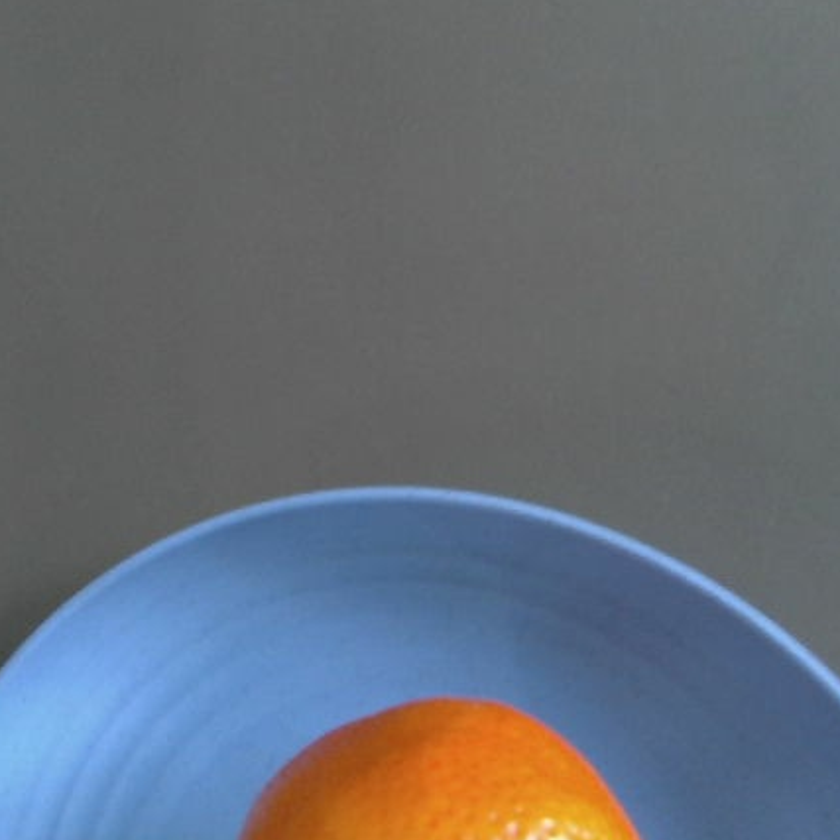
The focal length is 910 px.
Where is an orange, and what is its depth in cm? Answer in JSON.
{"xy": [445, 811], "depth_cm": 12.2}
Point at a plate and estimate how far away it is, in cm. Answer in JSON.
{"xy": [181, 648], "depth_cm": 21.3}
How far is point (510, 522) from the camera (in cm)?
19.1
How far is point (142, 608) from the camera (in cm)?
20.6
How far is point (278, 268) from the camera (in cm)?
22.8
